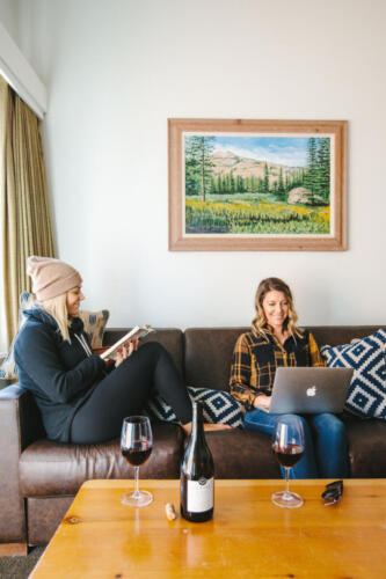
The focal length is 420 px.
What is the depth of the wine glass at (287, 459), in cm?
106.9
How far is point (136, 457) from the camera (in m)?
1.075
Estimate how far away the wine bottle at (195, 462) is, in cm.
102.7
